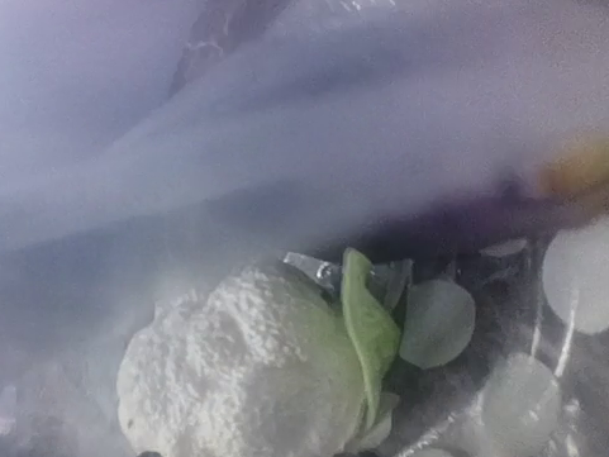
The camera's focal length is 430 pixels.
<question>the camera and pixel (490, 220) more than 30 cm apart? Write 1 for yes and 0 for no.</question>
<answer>0</answer>
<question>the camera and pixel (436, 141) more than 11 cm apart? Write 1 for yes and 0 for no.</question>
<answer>1</answer>
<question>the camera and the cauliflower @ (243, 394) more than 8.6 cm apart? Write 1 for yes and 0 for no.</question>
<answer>1</answer>
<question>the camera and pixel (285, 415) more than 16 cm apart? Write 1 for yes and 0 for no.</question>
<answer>0</answer>
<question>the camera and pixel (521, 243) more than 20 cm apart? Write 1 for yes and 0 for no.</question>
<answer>0</answer>
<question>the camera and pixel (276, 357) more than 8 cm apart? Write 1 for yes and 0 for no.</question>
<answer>1</answer>
